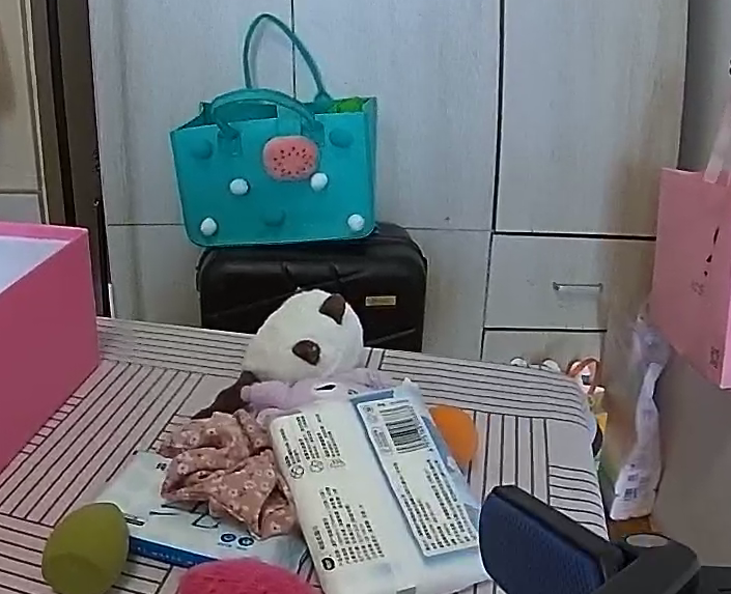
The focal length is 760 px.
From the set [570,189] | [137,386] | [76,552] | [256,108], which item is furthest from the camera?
[570,189]

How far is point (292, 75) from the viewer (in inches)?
49.60

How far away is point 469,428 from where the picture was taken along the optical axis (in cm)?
46.7

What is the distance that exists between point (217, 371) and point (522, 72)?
0.906 meters

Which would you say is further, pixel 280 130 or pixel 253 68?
pixel 253 68

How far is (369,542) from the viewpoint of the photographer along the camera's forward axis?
1.214 ft

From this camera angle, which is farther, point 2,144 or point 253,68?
point 2,144

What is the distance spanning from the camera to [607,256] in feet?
4.577

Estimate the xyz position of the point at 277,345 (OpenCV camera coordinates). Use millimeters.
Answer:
(-59, 33, 515)

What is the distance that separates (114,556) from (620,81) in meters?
1.197

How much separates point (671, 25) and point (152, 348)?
1.086 meters

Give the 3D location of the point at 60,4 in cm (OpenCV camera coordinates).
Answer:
(-59.4, -60.0, 139.8)

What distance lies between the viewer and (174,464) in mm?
400

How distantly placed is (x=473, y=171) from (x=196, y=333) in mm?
814

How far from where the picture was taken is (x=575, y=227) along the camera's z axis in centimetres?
137.5

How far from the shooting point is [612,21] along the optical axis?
1.231 metres

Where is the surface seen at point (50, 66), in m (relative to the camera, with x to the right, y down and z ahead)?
(-0.609, -0.464, 1.395)

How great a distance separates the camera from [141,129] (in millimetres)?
1287

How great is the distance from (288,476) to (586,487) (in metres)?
0.192

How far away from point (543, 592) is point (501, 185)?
1277mm

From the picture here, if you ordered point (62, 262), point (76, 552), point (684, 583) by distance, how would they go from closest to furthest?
point (684, 583) < point (76, 552) < point (62, 262)

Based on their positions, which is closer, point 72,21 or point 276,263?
point 276,263

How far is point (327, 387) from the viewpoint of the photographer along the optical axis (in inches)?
19.13
